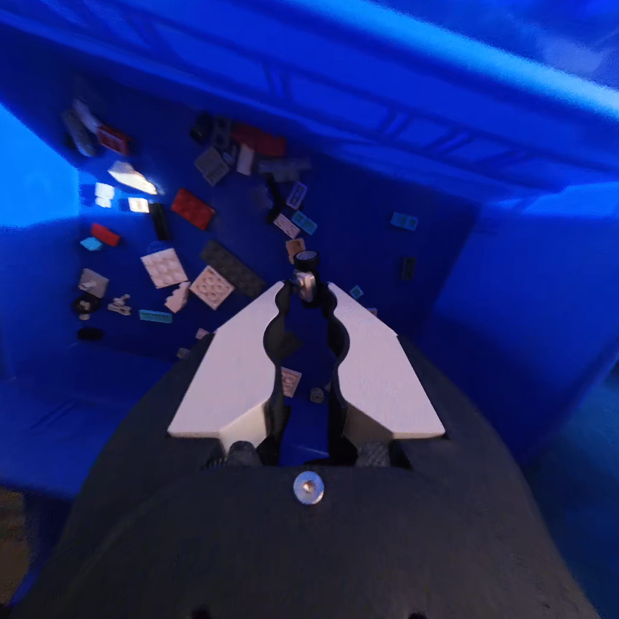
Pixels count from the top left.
**Identify the one closer to the camera: the spot at pixel (559, 370) or the blue bin near (502, 301). Return JSON.**
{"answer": "spot at pixel (559, 370)"}

**Is the spot at pixel (548, 342) less than 5.7 cm from the camera? Return JSON.**
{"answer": false}

**Give me the depth of the spot at pixel (303, 108). [cm] Round it. Return JSON.**
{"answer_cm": 11}

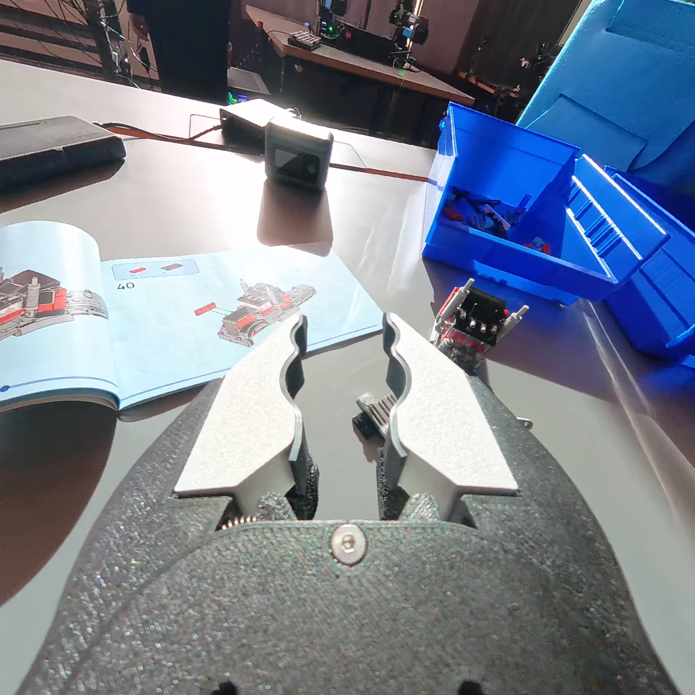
**Identify the one closer to the camera: the open instruction booklet near (158, 323) or the black flat case near (52, 150). Return JSON.**
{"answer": "open instruction booklet"}

**Is the spot at pixel (693, 593) less than 43 cm from the camera? Return JSON.**
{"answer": true}

**Give me the depth of the spot at pixel (246, 10). [cm] Round it. Return JSON.**
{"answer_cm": 233}

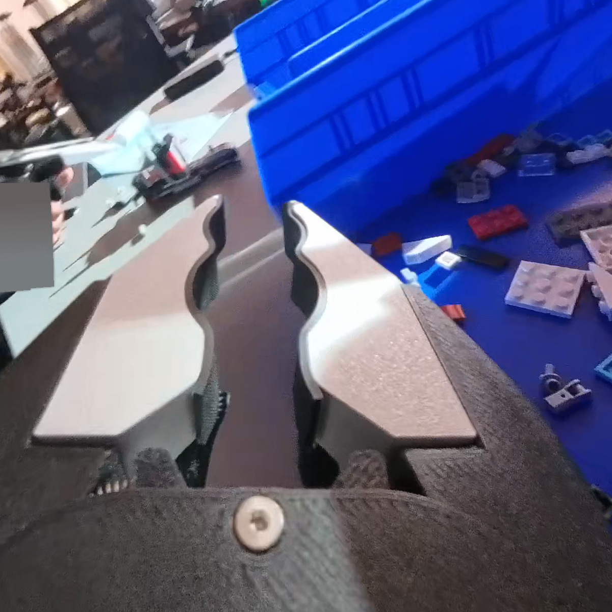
**Identify the one closer to the camera: the white square plate near (545, 288) or the red plate near (496, 222). Return JSON.**
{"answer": "white square plate"}

**Is the spot at pixel (476, 185) less than 50 cm from the camera? Return JSON.**
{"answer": true}

**Give me the depth of the spot at pixel (555, 206). [cm] Round it. Return JSON.**
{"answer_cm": 22}

